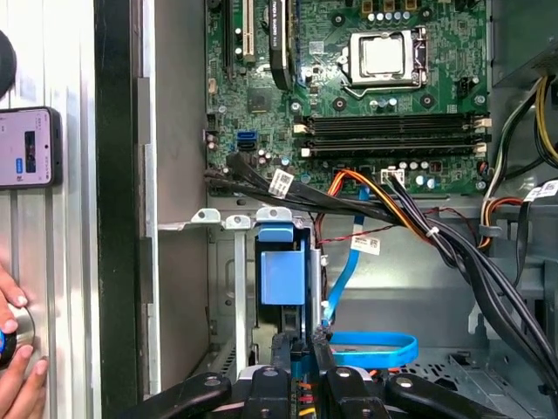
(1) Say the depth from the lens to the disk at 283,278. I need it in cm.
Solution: 16.9 centimeters.
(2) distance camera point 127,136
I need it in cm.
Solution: 15.8 centimeters.
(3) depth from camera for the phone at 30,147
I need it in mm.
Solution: 337 millimeters.
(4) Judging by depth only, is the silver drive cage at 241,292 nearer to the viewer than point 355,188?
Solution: Yes.
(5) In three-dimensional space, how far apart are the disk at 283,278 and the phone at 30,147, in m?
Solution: 0.313 meters.
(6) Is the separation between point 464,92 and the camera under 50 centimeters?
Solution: Yes.
